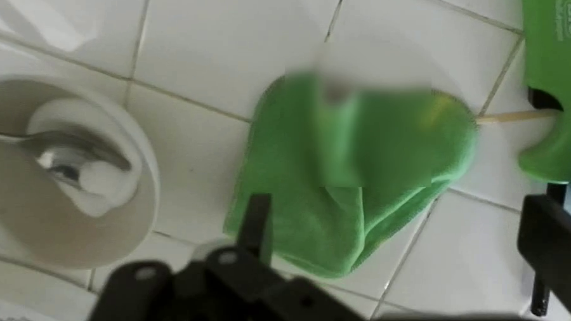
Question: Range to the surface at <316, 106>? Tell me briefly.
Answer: The surface at <316, 106> lies at roughly 0.295 metres from the camera.

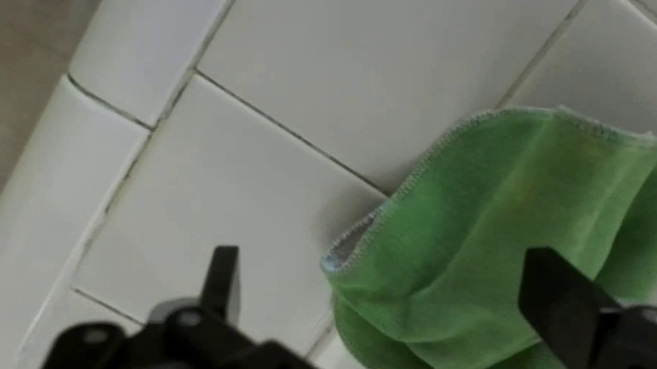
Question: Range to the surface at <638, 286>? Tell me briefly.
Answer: The surface at <638, 286> lies at roughly 0.220 metres from the camera.

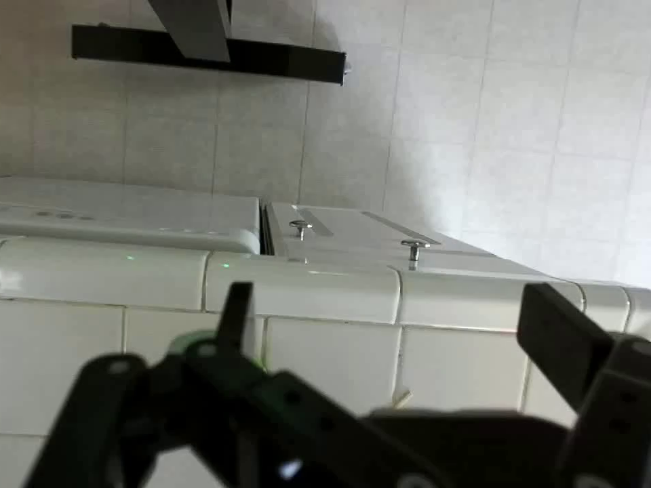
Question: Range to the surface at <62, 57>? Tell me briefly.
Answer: The surface at <62, 57> lies at roughly 1.234 metres from the camera.

